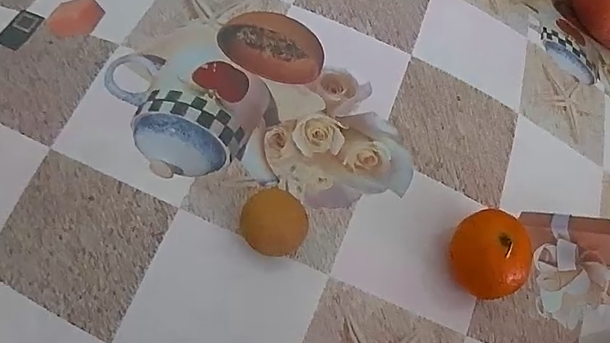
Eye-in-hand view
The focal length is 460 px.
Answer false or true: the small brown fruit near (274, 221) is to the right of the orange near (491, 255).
false
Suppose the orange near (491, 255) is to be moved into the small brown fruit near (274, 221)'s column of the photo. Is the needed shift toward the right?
no
